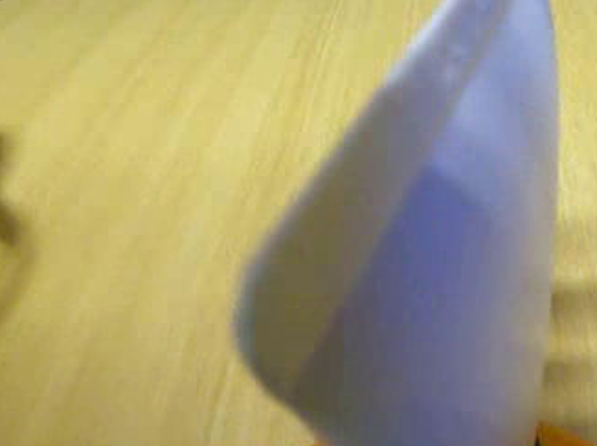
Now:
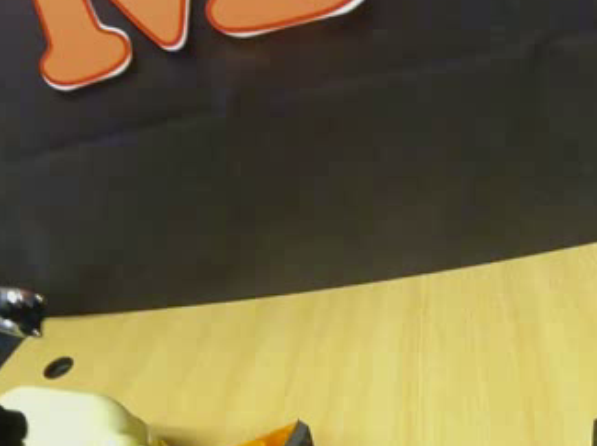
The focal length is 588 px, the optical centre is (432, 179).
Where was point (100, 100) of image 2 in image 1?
out of view
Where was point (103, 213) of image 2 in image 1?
out of view
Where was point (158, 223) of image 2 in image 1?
out of view
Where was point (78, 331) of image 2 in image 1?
out of view
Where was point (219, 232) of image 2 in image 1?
out of view
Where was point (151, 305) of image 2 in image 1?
out of view
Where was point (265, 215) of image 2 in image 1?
out of view
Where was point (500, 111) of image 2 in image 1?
out of view
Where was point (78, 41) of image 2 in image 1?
out of view
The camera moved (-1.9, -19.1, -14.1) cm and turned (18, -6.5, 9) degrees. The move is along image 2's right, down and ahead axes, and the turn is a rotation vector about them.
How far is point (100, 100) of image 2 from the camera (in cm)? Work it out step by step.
In image 1: out of view, so can't triangulate
Estimated depth ≈ 54.1 cm
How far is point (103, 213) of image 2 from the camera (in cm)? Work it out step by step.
In image 1: out of view, so can't triangulate
Estimated depth ≈ 63.2 cm
